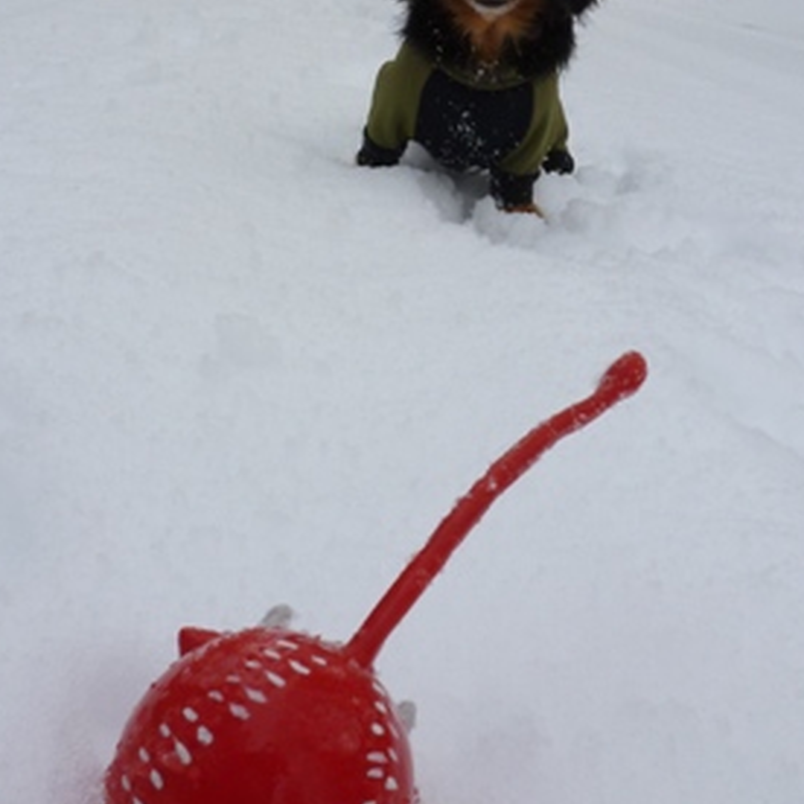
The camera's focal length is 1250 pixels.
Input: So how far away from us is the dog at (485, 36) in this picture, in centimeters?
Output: 129.2 centimeters
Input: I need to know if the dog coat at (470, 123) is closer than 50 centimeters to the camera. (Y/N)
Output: N
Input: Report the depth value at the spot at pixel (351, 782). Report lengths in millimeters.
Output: 499 millimeters
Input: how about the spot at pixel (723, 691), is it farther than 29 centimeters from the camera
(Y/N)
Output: Y
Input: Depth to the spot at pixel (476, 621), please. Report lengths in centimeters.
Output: 63.9 centimeters
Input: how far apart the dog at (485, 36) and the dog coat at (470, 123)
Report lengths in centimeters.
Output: 11.1 centimeters
